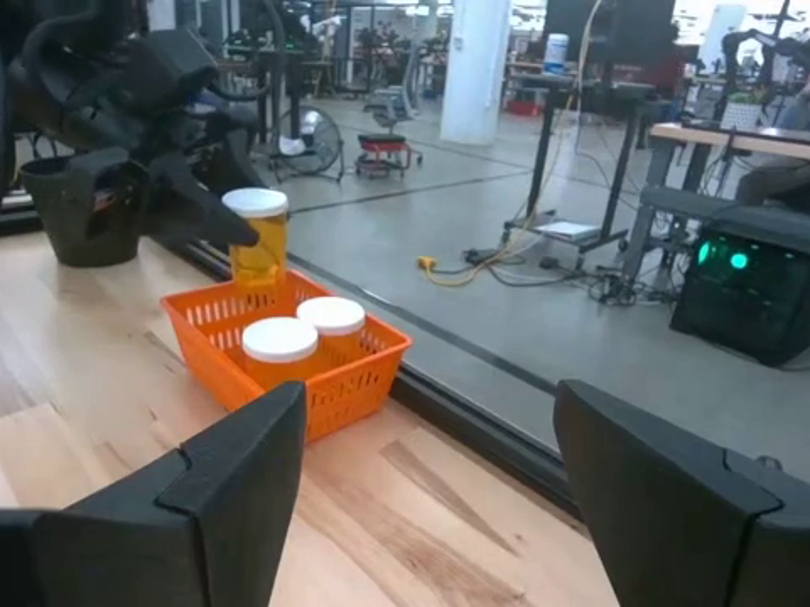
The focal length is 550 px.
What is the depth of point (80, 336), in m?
0.449
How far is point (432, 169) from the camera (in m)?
4.802
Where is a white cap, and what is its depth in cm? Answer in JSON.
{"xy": [334, 314], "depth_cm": 36.5}
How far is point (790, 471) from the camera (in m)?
1.619
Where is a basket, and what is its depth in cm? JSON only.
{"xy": [215, 311], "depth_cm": 41.8}
